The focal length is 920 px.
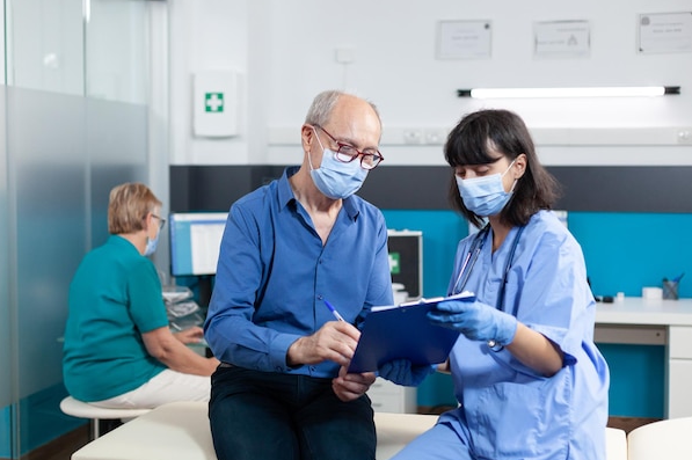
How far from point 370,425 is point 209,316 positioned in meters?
0.47

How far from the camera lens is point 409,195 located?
4655 millimetres

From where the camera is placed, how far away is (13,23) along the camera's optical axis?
11.0 feet

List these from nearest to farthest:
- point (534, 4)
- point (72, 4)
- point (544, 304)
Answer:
point (544, 304), point (72, 4), point (534, 4)

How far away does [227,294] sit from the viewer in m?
2.18

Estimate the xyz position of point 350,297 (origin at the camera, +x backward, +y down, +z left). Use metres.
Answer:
(-2.28, 0.17, -0.01)

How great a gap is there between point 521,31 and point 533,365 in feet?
9.72

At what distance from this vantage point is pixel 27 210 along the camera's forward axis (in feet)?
11.4

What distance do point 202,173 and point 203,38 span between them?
661 mm

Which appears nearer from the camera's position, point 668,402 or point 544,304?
point 544,304

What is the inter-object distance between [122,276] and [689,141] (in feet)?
8.84

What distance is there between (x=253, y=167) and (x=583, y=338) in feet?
9.21

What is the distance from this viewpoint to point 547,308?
1.92m

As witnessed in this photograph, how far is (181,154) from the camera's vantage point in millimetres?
4552

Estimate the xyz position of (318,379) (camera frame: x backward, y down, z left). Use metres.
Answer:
(-2.24, 0.36, 0.07)

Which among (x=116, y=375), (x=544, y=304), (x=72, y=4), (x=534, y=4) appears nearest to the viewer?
(x=544, y=304)

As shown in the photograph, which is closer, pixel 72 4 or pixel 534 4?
pixel 72 4

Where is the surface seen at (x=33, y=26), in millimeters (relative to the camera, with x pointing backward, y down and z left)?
(-3488, -770, 1182)

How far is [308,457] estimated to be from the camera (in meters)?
2.09

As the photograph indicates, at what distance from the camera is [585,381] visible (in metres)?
1.94

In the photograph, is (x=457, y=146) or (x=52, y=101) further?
(x=52, y=101)

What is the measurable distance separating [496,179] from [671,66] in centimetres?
269

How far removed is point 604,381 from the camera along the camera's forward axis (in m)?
2.01
